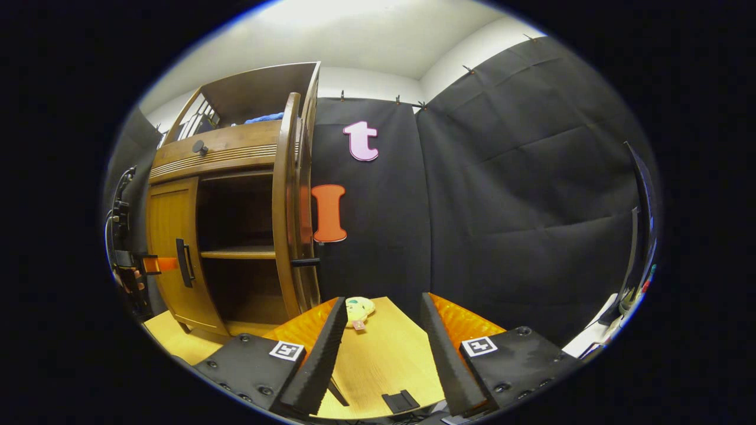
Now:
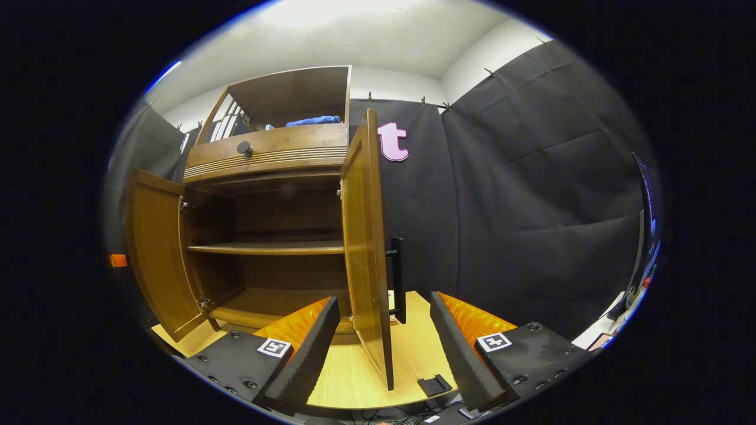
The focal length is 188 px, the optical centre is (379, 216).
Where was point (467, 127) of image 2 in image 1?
[441, 125]
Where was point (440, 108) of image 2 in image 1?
[415, 107]
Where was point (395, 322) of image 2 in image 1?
[363, 331]
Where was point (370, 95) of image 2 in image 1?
[342, 94]
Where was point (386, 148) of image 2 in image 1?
[355, 147]
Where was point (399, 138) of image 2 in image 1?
[369, 137]
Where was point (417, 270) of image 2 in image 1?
[387, 275]
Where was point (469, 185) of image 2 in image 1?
[442, 185]
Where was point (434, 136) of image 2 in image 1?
[407, 135]
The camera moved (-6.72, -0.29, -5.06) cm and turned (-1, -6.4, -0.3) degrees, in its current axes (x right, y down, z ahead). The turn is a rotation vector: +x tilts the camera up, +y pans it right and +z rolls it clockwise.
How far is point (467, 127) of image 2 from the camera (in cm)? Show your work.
Same point in image 1: (441, 125)
Lens distortion: too large to triangulate
Depth ≈ 97.2 cm
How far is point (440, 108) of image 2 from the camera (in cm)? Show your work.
Same point in image 1: (415, 107)
Lens distortion: too large to triangulate
Depth ≈ 119.7 cm
